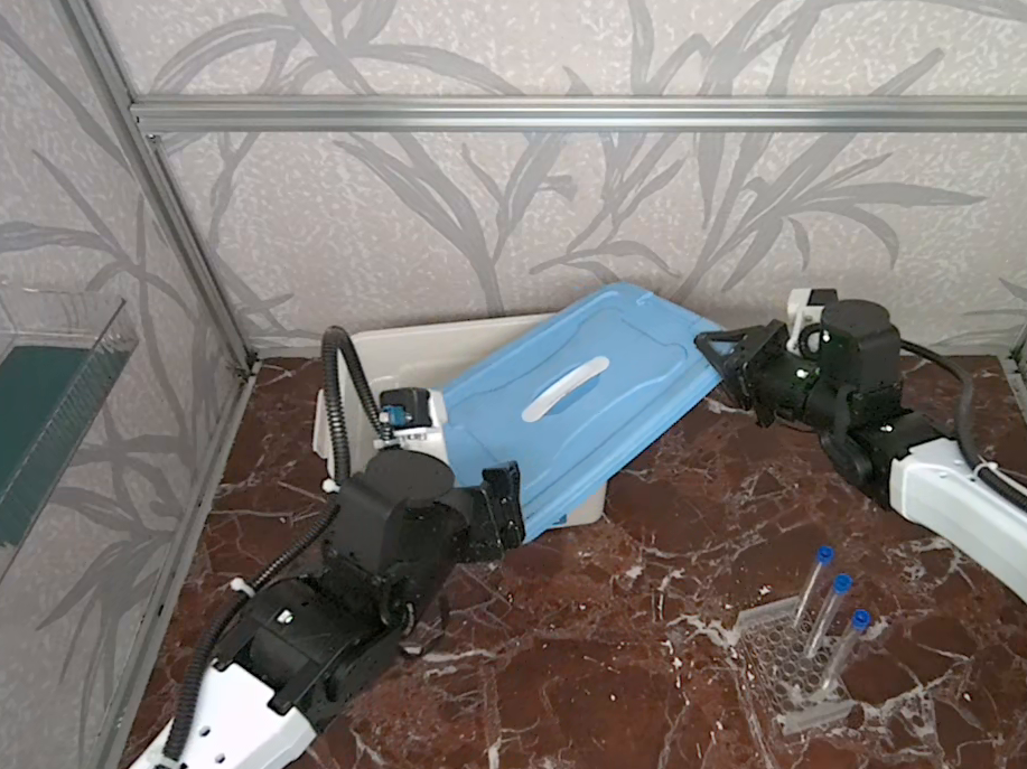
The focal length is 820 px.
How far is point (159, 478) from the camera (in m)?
1.071
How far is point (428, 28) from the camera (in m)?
0.914
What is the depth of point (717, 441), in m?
1.134
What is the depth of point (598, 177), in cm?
106.0
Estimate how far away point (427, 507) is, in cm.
52.0
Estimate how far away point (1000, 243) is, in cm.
114.1
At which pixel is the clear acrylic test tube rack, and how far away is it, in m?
(809, 693), 0.902 m
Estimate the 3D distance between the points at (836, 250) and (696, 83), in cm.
32.7
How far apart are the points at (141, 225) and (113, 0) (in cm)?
26.0
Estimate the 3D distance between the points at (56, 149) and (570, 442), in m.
0.625
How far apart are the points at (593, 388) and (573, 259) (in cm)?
33.5
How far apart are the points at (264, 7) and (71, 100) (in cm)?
23.0
